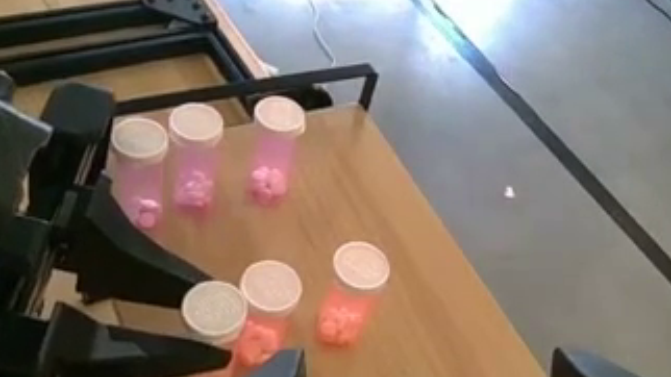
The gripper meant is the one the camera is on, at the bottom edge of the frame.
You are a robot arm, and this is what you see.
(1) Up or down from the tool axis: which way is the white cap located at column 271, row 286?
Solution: You'd move down.
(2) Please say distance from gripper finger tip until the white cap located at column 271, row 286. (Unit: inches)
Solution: The gap is 7.5 inches.
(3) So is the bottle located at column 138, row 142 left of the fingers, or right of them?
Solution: From what I can see, left.
